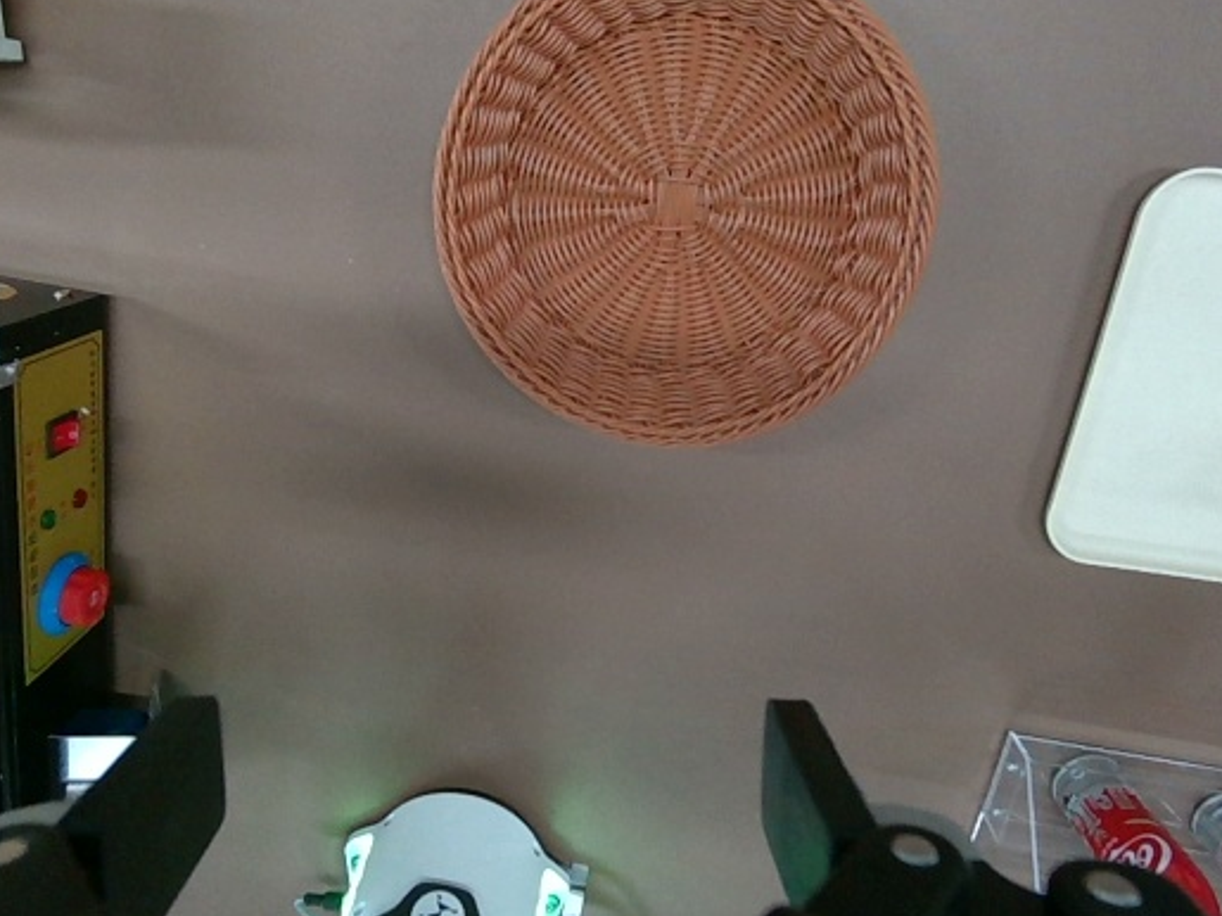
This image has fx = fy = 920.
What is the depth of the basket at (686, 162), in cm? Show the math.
Physical span: about 28.7 cm
Opposite edges: (465, 78), (906, 299)
Apparent span = sqrt((906 - 465)^2 + (299 - 78)^2) = 493 px
Depth = focal length * physical span / apparent span = 920 * 28.7 / 493 = 53.6 cm
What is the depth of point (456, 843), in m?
0.686
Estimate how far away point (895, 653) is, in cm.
67.2
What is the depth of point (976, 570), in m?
0.647
